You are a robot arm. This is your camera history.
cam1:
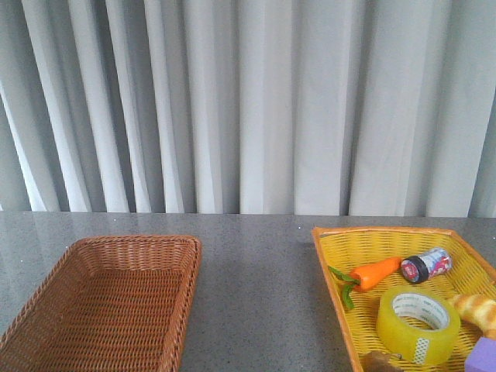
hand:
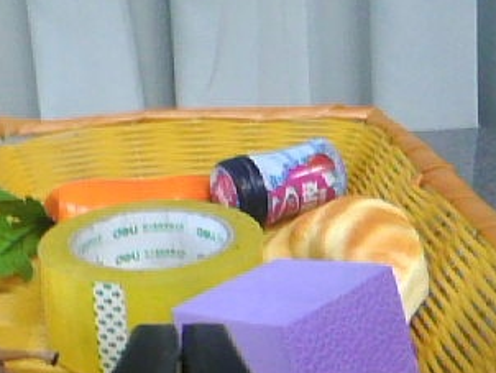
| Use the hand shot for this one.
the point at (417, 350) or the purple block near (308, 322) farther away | point at (417, 350) |
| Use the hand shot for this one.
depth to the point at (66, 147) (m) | 0.570 |
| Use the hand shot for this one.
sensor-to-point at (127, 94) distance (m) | 0.742 |
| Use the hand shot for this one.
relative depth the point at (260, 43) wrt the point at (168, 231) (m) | 0.299 |
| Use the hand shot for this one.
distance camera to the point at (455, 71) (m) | 0.745 |
